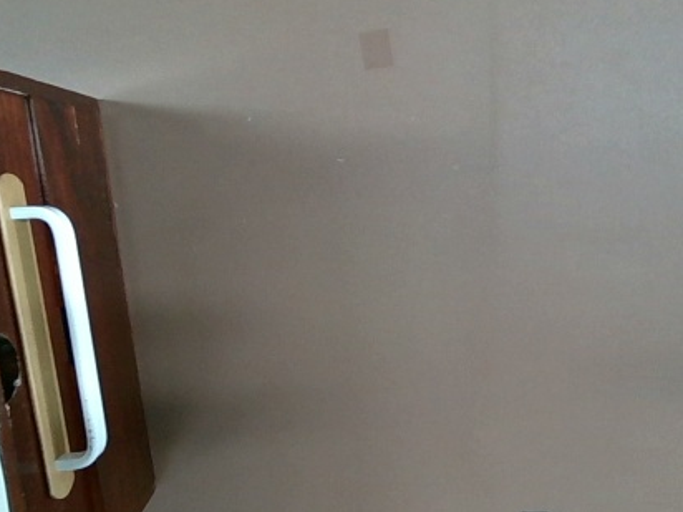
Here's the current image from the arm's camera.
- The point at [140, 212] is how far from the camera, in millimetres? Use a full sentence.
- The point at [140, 212] lies at roughly 554 millimetres from the camera.
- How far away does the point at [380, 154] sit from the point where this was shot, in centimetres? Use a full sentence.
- The z-distance from the camera to the point at [380, 154] is 54.0 centimetres.
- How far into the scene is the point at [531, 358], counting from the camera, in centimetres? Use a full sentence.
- The camera is separated from the point at [531, 358] by 56.0 centimetres.
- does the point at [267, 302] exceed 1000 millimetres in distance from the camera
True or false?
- False
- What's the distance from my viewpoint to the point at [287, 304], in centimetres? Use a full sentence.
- From where the picture was taken, the point at [287, 304] is about 56.0 centimetres away.
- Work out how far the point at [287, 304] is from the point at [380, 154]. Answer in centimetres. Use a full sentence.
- In the real scene, the point at [287, 304] and the point at [380, 154] are separated by 15.0 centimetres, point to point.
